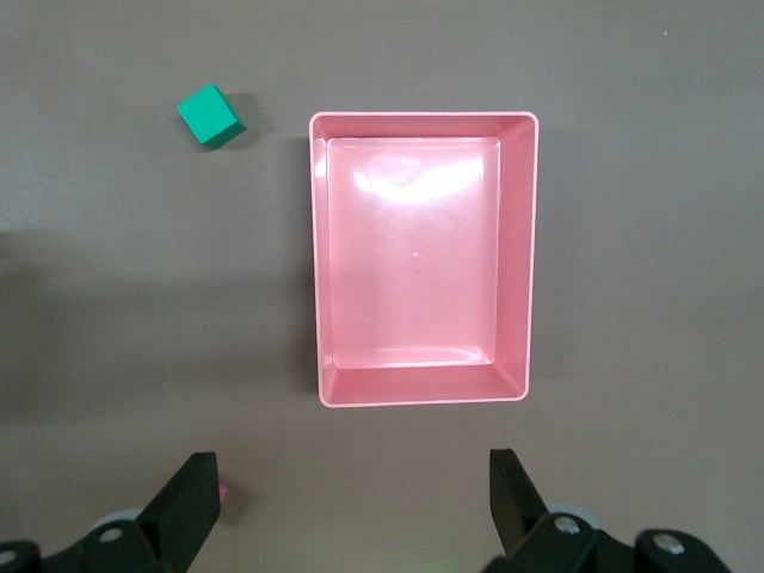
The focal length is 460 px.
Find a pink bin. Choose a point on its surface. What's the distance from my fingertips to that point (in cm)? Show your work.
Where the fingertips would meet: at (354, 456), depth ≈ 16.4 cm
Pink bin: at (529, 239), depth ≈ 50.6 cm
Ahead = object depth - fingertip depth = 50.6 - 16.4 = 34.2 cm
Right of the fingertips ≈ 17.0 cm
Down from the fingertips ≈ -11.4 cm
Distance = √(ahead² + right² + down²) = √(34.2² + 17.0² + (-11.4)²) = 39.9 cm
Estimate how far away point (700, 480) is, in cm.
67.7
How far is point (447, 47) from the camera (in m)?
0.56
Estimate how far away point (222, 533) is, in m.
0.65
